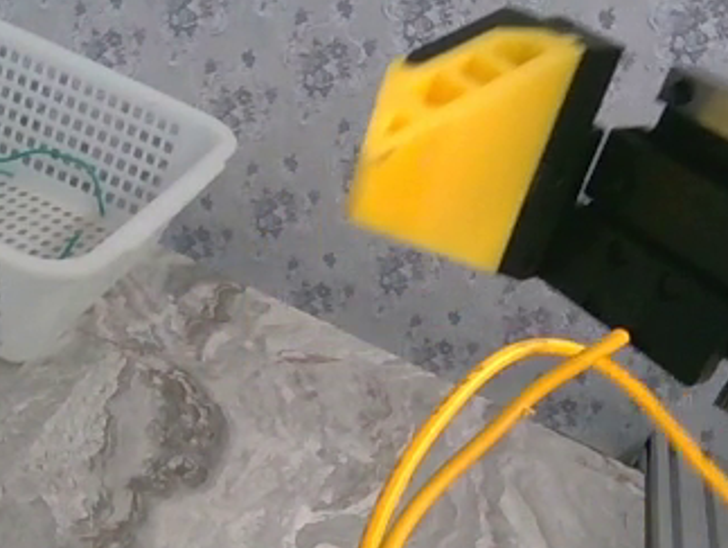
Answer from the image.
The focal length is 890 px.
Q1. Depth comparison between the spot at pixel column 289, row 490 and the spot at pixel column 122, row 37: which is farther?
A1. the spot at pixel column 122, row 37

Q2. Say which is more distant from the camera: the spot at pixel column 478, row 533 or the spot at pixel column 600, row 95.
A2. the spot at pixel column 478, row 533

Q3. Guess how far the spot at pixel column 154, row 16 is from the lens.
A3. 70.6 cm

Q4. Could you tell me how far apart the spot at pixel column 154, row 16 and the spot at pixel column 711, row 190 really are?
A4. 58.7 cm

Q5. Where along the depth axis is the spot at pixel column 711, row 190, counting from the camera?
A5. 20.2 cm

Q6. Give me the depth of the spot at pixel column 391, row 25.
A6. 66.5 cm

